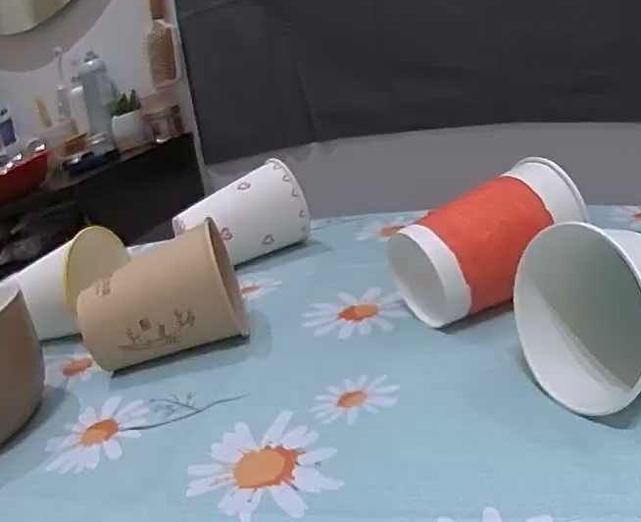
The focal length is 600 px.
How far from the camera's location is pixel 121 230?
0.97 metres

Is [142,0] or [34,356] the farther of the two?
[142,0]

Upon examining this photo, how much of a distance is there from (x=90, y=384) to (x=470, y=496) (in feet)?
0.79

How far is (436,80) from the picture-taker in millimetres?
979

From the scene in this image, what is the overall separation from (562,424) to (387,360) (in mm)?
97

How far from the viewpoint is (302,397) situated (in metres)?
0.27

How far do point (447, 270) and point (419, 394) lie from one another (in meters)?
0.06

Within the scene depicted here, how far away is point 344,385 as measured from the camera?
0.27m

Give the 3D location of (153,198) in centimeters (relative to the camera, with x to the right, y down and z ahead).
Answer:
(-30.0, -12.2, 105.5)

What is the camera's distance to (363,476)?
0.21 metres

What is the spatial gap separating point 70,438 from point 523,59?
0.88m

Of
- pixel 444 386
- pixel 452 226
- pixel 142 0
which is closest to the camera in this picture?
pixel 444 386

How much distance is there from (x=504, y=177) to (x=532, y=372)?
118 millimetres

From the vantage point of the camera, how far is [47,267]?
1.274 ft

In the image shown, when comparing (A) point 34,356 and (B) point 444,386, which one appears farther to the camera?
(A) point 34,356

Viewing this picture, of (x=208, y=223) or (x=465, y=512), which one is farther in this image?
(x=208, y=223)

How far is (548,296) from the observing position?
24.2 centimetres

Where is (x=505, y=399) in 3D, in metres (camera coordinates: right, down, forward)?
(0.076, 0.056, 0.236)

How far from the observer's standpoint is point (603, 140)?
91.8 cm

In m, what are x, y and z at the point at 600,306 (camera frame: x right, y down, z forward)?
(0.117, 0.016, 0.235)

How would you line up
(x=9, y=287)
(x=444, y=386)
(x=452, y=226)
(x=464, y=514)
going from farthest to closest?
(x=9, y=287) → (x=452, y=226) → (x=444, y=386) → (x=464, y=514)

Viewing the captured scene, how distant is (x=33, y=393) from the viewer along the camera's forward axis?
12.01 inches

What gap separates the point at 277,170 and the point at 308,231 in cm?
5.4
